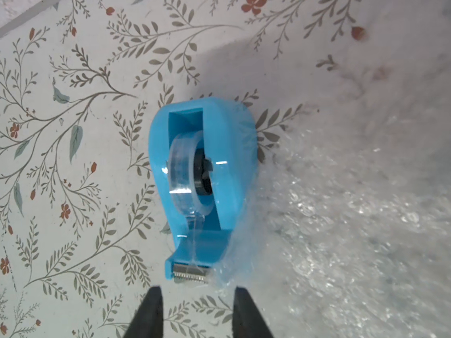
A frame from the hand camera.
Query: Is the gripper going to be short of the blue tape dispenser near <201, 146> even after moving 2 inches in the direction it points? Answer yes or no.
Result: Yes
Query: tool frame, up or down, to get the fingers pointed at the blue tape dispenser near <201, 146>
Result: Up
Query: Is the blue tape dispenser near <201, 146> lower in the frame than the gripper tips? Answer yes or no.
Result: No
